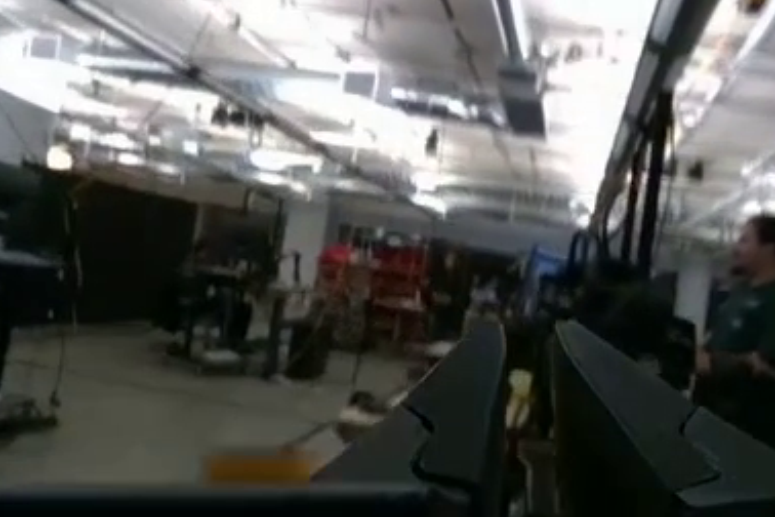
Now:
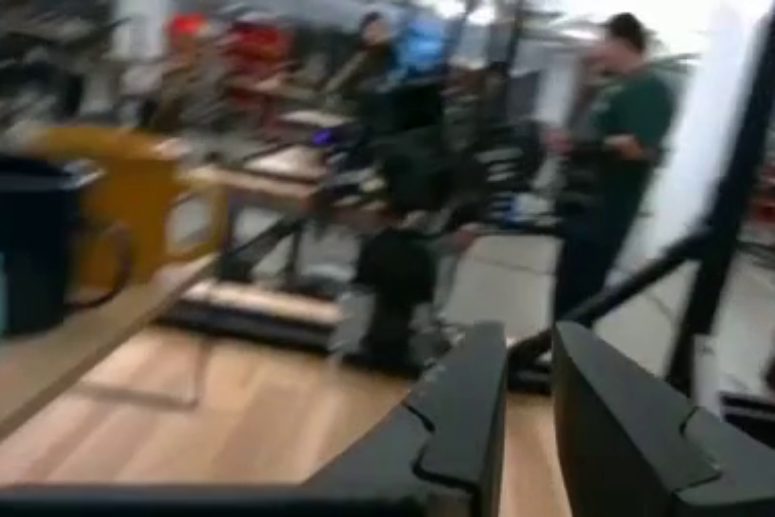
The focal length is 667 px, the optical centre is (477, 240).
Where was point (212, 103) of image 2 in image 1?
[360, 323]
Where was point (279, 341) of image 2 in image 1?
out of view
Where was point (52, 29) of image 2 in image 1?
[229, 266]
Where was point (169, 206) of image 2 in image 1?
out of view
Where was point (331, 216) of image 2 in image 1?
hidden
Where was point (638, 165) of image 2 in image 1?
out of view
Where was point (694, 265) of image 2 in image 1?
out of view
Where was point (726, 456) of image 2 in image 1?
on the gripper
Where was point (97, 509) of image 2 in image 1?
on the gripper
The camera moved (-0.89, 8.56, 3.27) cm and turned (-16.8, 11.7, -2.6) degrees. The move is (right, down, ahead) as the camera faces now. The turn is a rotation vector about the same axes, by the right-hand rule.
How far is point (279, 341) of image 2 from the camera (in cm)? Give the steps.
In image 1: out of view, so can't triangulate
Depth by eye ≈ 78.5 cm
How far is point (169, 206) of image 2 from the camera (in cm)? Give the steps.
In image 1: out of view, so can't triangulate
Depth by eye ≈ 48.4 cm
